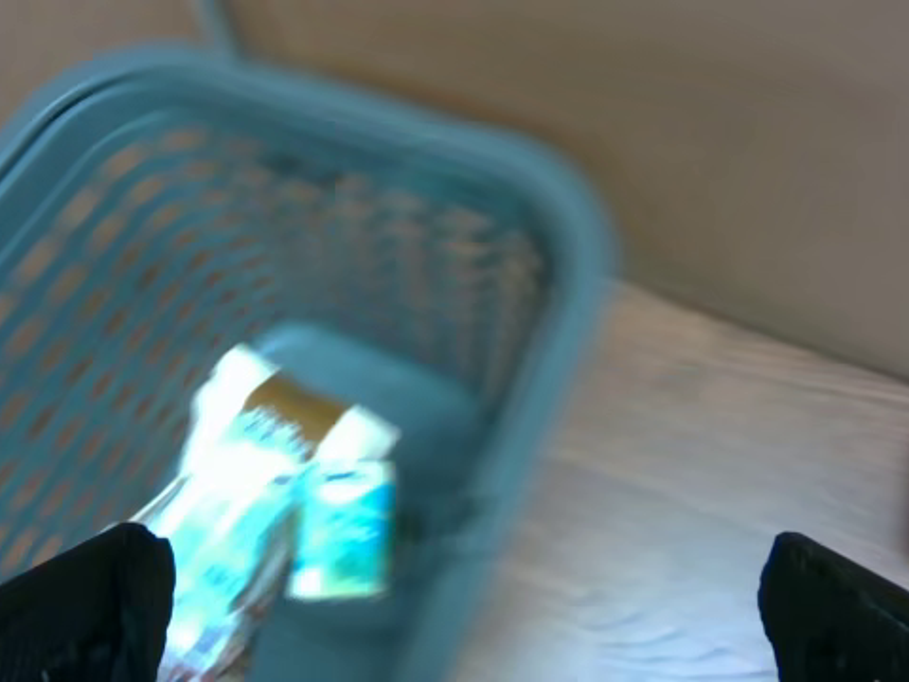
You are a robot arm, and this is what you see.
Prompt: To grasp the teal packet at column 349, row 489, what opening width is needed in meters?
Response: Around 0.053 metres.

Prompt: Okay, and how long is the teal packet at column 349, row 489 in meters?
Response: Around 0.075 metres.

